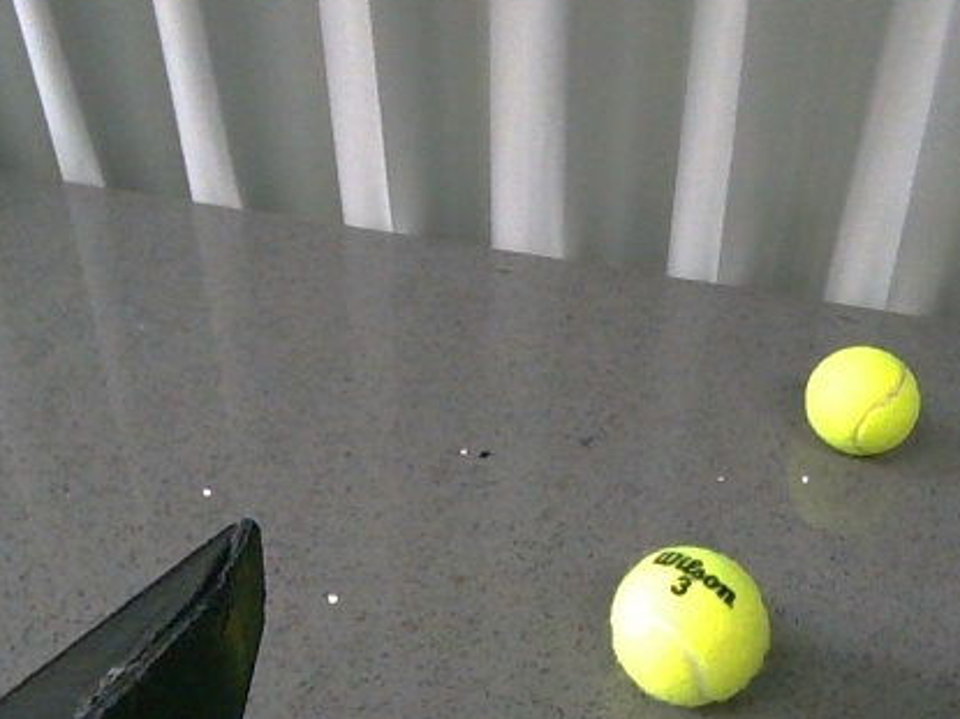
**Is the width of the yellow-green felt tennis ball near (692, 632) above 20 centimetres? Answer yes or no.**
no

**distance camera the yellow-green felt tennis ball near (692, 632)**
Somewhere near 37.6 centimetres.

